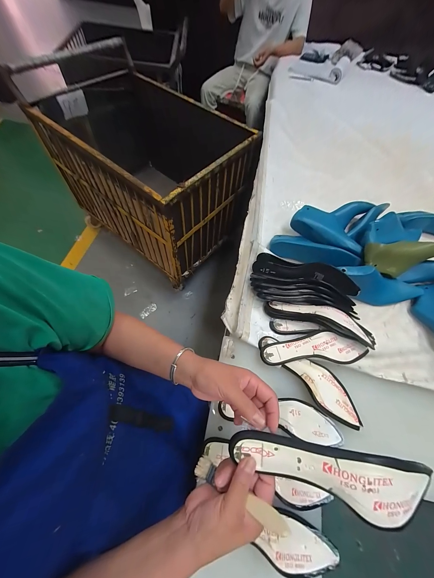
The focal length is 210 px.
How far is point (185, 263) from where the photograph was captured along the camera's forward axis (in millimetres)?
1260

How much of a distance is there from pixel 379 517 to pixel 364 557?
351 millimetres

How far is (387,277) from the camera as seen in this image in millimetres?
605

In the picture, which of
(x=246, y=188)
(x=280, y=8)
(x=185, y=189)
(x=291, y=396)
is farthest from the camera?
(x=280, y=8)

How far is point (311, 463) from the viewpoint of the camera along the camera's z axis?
230mm

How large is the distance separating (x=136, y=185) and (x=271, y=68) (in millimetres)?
1708

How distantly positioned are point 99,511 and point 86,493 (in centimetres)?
6.0

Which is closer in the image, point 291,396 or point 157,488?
point 157,488

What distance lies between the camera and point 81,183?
4.337 feet

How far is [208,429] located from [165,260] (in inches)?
39.77

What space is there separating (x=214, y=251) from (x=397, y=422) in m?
1.336

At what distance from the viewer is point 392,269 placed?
587mm

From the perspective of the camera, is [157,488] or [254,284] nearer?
[157,488]

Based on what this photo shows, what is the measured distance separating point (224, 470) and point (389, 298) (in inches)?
24.48

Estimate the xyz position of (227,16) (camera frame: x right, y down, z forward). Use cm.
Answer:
(7.9, -199.9, 167.2)

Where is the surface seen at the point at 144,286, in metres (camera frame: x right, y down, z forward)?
(-0.556, -0.010, 1.577)

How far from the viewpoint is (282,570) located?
0.311 metres

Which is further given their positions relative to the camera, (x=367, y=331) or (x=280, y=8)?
(x=280, y=8)

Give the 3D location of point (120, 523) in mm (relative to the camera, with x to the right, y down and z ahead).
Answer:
(-146, 359, 287)

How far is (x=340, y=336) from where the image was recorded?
1.634 ft

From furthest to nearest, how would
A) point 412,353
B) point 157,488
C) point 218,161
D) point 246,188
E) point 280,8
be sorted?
1. point 280,8
2. point 246,188
3. point 218,161
4. point 412,353
5. point 157,488

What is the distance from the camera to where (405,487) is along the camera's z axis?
8.36 inches

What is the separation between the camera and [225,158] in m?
0.981
